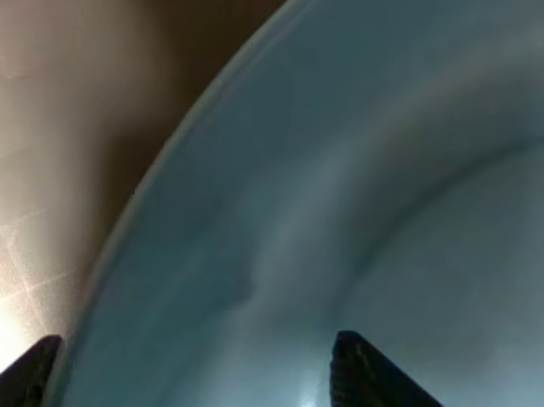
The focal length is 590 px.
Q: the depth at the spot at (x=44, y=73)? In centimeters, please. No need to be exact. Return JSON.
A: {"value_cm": 11}
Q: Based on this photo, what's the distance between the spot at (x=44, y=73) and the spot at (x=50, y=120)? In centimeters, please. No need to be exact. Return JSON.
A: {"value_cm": 1}
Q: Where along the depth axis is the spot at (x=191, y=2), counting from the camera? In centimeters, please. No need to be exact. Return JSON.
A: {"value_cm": 11}
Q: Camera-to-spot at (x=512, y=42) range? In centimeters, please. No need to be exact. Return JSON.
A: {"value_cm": 11}
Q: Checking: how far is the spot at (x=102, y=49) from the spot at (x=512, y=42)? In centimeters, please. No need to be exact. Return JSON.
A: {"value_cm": 7}
